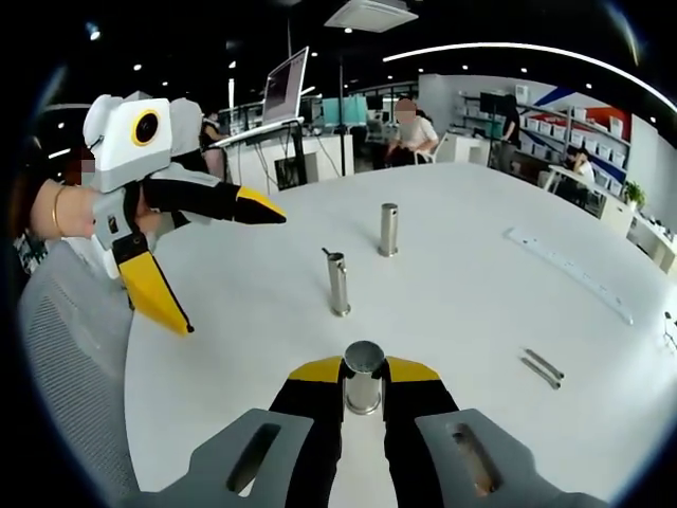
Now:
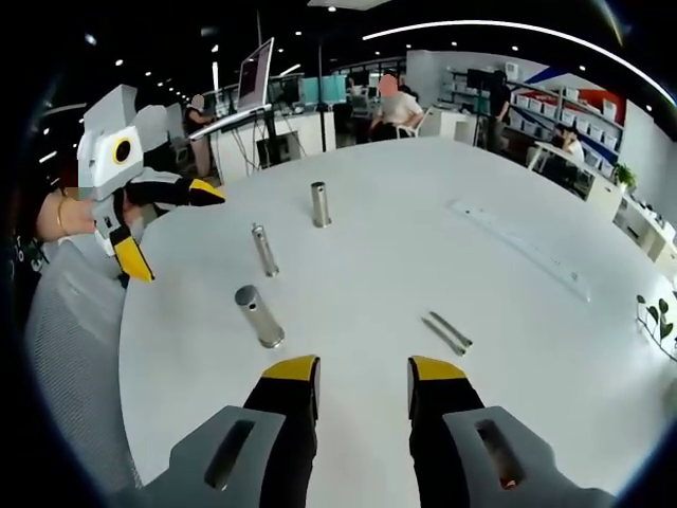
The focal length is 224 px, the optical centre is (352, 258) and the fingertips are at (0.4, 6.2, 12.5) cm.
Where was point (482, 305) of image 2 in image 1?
[564, 336]
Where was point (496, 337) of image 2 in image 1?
[580, 366]
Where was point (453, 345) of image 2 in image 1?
[550, 380]
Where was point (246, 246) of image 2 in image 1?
[298, 275]
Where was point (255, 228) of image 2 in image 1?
[331, 255]
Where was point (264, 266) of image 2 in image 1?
[333, 303]
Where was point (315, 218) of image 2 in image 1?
[380, 246]
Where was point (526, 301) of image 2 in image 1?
[593, 328]
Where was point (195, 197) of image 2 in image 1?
[242, 210]
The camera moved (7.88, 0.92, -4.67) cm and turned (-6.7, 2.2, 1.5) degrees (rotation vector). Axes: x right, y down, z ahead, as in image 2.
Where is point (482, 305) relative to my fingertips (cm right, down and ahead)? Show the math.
Same point in image 1: (564, 336)
Lens distortion: too large to triangulate
Estimated depth ~ 20.9 cm
Right of the camera ~ 14.1 cm
Down from the camera ~ 5.1 cm
From the fingertips = (right, down, depth) - fingertips = (14.1, 5.1, 20.9) - (0.4, 6.2, 12.5) = (13.7, -1.1, 8.4) cm
Between the fingers? no
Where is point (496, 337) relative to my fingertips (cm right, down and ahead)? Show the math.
Same point in image 1: (580, 366)
Lens distortion: too large to triangulate
Estimated depth ~ 17.9 cm
Right of the camera ~ 14.3 cm
Down from the camera ~ 7.8 cm
From the fingertips = (right, down, depth) - fingertips = (14.3, 7.8, 17.9) - (0.4, 6.2, 12.5) = (13.9, 1.6, 5.4) cm
Between the fingers? no
